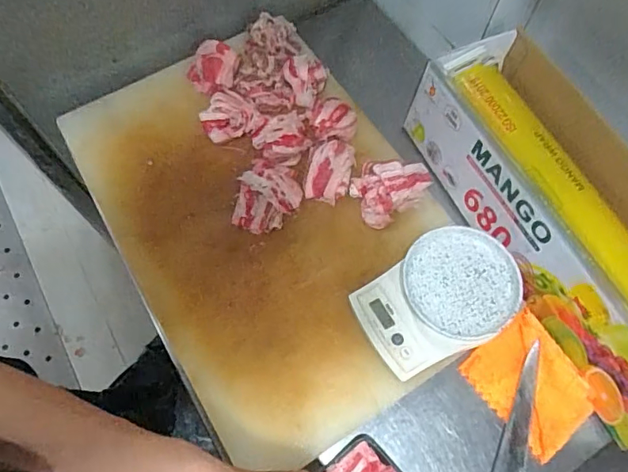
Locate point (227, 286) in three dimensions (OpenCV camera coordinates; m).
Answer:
(-0.110, 0.064, 0.616)

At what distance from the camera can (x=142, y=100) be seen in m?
0.729

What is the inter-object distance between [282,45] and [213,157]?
215 mm

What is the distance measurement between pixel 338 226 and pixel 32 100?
505 millimetres

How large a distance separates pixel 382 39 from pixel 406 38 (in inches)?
1.99

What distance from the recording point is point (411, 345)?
571 mm

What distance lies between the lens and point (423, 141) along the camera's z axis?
26.72 inches

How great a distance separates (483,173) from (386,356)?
0.834 feet

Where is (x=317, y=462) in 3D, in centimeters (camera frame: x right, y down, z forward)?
(0.3, 25.5, 55.1)

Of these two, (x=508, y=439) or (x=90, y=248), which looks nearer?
(x=508, y=439)

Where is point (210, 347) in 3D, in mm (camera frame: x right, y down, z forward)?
(-126, 135, 587)

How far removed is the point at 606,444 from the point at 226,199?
551mm

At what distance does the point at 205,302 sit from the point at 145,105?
1.074ft

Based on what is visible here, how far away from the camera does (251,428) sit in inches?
22.05

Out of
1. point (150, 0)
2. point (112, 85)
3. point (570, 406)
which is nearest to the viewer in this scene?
point (570, 406)

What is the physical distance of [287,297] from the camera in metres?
0.609

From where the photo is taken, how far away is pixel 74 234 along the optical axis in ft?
5.082

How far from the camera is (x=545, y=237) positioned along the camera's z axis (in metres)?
0.547

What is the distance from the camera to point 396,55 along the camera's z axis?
809 mm

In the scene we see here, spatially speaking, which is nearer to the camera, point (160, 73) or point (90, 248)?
point (160, 73)

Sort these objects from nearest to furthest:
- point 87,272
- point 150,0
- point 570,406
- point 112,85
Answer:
point 570,406 < point 150,0 < point 112,85 < point 87,272

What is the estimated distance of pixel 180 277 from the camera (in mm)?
619

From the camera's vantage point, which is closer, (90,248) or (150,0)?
(150,0)
